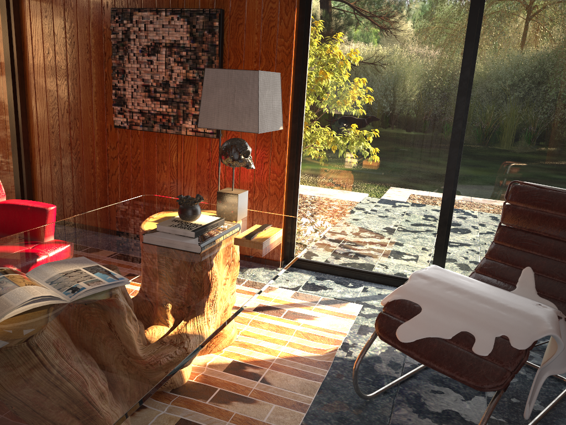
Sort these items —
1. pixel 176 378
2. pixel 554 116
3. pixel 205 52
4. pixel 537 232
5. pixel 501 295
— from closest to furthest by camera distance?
pixel 501 295, pixel 176 378, pixel 537 232, pixel 554 116, pixel 205 52

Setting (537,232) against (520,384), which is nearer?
(520,384)

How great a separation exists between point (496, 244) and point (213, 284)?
169 centimetres

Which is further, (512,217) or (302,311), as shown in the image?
(302,311)

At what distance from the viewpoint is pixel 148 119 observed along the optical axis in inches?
145

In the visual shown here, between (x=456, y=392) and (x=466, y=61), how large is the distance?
6.23 ft

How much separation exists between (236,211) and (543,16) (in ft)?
6.84

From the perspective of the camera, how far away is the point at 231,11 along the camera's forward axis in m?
3.33

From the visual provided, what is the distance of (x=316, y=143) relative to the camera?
11.2 feet

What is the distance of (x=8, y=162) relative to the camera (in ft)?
14.0

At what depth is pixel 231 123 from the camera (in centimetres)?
226

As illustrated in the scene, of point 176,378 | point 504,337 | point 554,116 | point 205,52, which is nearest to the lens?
point 504,337

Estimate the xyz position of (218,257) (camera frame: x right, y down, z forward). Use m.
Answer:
(-0.26, 0.18, 1.95)

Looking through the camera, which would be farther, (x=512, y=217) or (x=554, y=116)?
(x=554, y=116)

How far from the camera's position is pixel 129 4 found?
3.59m

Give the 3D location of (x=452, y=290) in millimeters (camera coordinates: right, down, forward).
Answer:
(705, 324, 2033)

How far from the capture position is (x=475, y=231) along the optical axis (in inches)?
126

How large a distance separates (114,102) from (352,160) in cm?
188

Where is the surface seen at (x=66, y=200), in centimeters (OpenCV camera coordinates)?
(-187, -10, 422)

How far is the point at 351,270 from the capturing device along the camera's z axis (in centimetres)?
351

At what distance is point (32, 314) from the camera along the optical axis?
1405 mm

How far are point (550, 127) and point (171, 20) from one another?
2.58 m

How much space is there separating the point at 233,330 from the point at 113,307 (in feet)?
3.74
